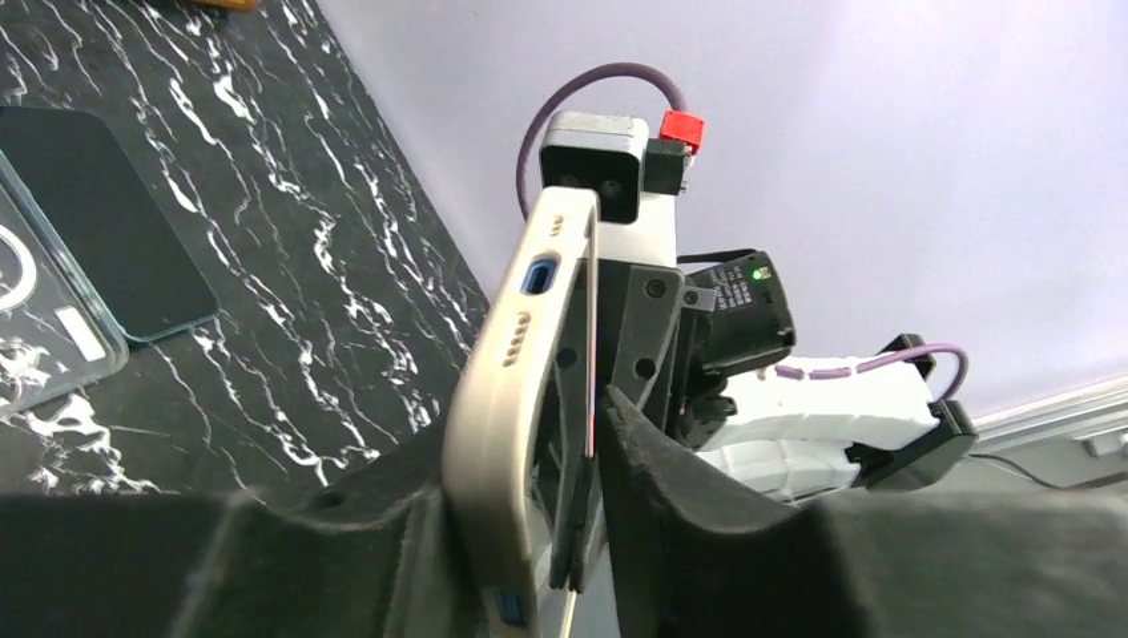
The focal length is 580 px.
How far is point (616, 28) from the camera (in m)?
0.64
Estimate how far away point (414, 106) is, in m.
0.72
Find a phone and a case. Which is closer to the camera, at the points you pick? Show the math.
Phone: at (64, 153), depth ≈ 32.6 cm
Case: at (64, 351), depth ≈ 29.3 cm
Depths: 29.3 < 32.6
Closer to the camera: case
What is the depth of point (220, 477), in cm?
34.0
